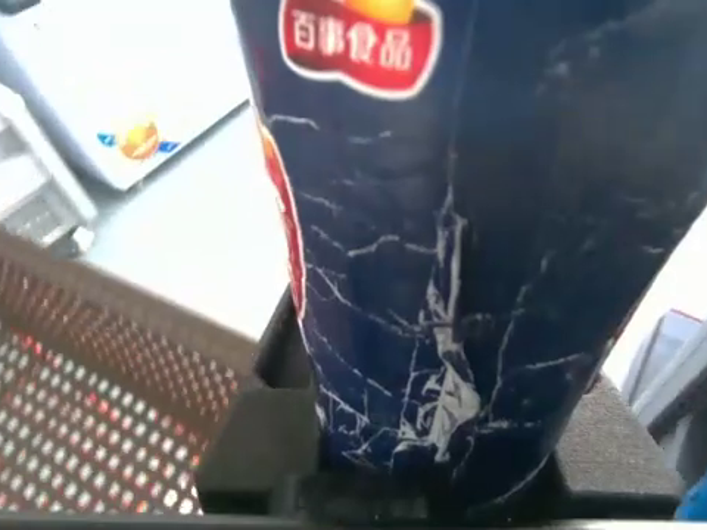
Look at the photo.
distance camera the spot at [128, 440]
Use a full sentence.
Measured from the camera, the spot at [128, 440] is 0.288 m away.
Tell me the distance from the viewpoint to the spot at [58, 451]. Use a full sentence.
Relative to the camera, the spot at [58, 451] sits at a depth of 0.289 m.
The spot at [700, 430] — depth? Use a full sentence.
The spot at [700, 430] lies at roughly 0.533 m from the camera.
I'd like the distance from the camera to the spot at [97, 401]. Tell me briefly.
The camera depth at the spot at [97, 401] is 0.305 m.
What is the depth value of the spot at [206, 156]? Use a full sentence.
The camera is separated from the spot at [206, 156] by 1.747 m.
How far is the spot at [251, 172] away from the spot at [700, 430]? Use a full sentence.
Measured point to point, the spot at [251, 172] and the spot at [700, 430] are 1.447 m apart.
